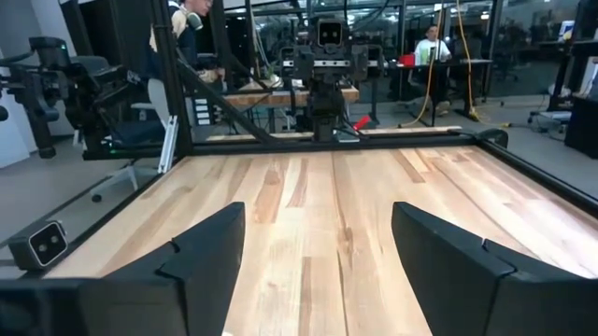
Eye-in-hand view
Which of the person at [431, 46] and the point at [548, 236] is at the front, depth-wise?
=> The point at [548, 236]
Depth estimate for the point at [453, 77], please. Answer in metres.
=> 4.174 m
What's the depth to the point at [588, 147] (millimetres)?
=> 2775 mm
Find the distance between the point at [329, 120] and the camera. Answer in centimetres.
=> 73.8 cm
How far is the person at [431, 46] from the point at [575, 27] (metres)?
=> 1.502 m
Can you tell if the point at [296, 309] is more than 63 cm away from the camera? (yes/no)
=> No
